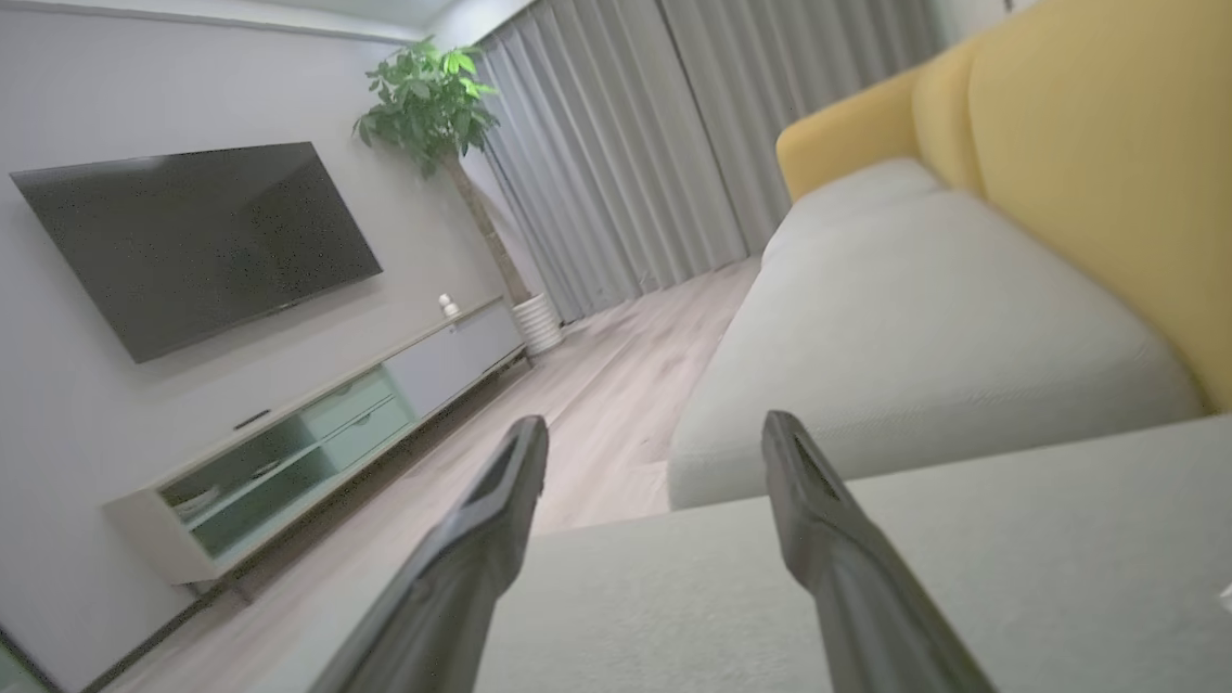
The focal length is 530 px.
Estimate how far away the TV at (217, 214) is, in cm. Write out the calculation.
Real span ~ 119.8 cm
Endpoints: (72, 270), (328, 173)
Span in the image = sqrt((328 - 72)**2 + (270 - 173)**2) = 274 px
Depth = focal length * real span / span in the image = 530 * 119.8 / 274 = 231.7 cm
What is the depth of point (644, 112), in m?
3.63
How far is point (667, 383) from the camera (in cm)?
203.6
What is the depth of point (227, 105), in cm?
243.5
